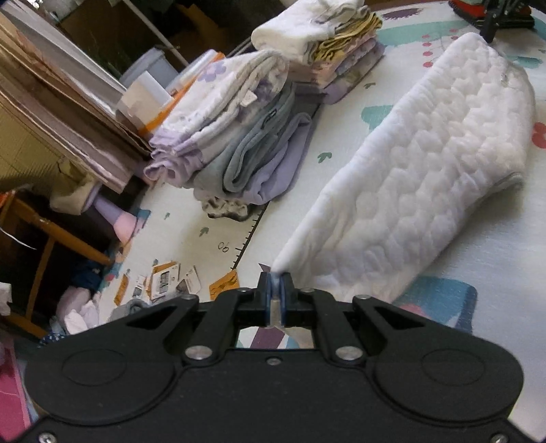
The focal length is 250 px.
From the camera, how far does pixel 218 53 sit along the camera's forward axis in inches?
28.53

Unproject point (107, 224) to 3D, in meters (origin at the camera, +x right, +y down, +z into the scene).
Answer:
(-0.579, 0.019, 0.741)

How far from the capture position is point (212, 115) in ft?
1.047

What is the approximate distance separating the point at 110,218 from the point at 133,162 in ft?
0.671

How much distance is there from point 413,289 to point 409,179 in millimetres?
115

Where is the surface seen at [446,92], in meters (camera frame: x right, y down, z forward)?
(0.125, -0.092, 0.133)

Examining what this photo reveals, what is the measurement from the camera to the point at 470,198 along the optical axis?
0.172 meters

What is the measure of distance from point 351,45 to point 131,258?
2.365 ft

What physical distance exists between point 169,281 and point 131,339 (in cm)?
42.0

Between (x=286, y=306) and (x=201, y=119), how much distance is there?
29.2 cm

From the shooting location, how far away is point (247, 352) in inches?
2.38

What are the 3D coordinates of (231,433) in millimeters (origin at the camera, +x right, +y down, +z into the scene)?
(-8, 40, 33)

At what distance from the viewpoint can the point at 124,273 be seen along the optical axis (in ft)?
1.963

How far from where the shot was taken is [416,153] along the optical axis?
0.143m

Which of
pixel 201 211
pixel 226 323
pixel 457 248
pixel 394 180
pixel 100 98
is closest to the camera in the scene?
pixel 226 323

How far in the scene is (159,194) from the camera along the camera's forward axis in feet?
2.362

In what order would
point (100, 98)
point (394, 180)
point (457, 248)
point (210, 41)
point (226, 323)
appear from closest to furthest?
point (226, 323) → point (394, 180) → point (457, 248) → point (100, 98) → point (210, 41)

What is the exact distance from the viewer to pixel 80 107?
589mm

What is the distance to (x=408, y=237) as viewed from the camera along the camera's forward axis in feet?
0.524

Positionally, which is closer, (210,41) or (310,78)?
(310,78)

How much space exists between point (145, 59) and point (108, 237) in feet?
2.377

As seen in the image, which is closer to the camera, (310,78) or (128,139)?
(310,78)

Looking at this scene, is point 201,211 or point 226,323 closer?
point 226,323
